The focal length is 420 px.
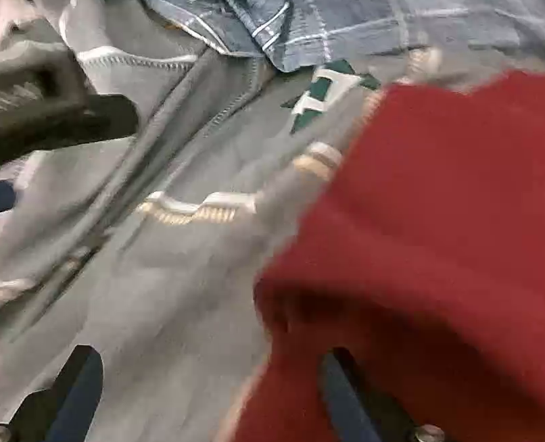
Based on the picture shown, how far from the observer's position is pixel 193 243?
22.0cm

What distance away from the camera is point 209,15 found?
1.072 feet

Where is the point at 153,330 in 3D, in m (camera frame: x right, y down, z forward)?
(-0.055, 0.051, 0.185)

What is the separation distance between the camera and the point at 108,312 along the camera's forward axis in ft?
0.670

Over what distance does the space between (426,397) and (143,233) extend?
18.9 cm

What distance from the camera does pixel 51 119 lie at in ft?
0.378

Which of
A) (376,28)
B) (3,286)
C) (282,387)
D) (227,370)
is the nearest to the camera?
(282,387)

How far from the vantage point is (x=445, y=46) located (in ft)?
0.842

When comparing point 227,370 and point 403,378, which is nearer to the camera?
point 403,378

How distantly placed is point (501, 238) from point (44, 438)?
5.46 inches

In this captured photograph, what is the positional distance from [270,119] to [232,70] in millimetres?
68

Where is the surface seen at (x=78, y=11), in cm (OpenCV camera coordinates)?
(-16.0, -18.7, 30.4)

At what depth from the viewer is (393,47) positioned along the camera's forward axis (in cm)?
29.0

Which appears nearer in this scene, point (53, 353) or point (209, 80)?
point (53, 353)

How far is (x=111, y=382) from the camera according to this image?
173 mm

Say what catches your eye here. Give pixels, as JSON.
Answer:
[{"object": "red garment", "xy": [501, 254]}, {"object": "green star", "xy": [322, 87]}]

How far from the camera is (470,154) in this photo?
0.500ft

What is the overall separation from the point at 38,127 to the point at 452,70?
23.3cm
